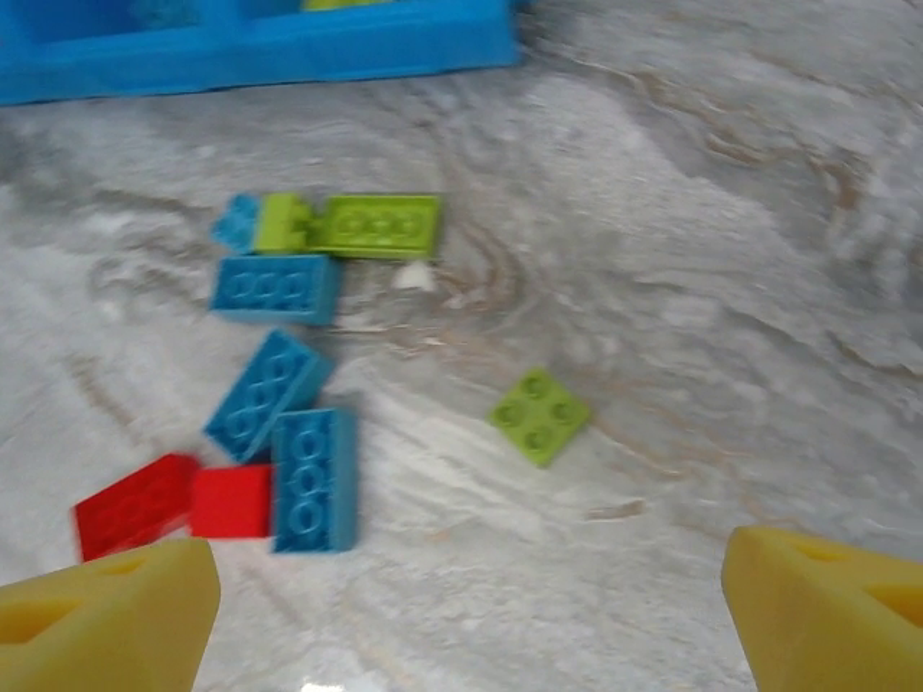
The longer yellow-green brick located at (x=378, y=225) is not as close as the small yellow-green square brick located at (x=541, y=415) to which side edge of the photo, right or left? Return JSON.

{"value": "right"}

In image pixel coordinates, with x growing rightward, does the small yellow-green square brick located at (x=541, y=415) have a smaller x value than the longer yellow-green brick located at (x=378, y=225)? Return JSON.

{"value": "no"}

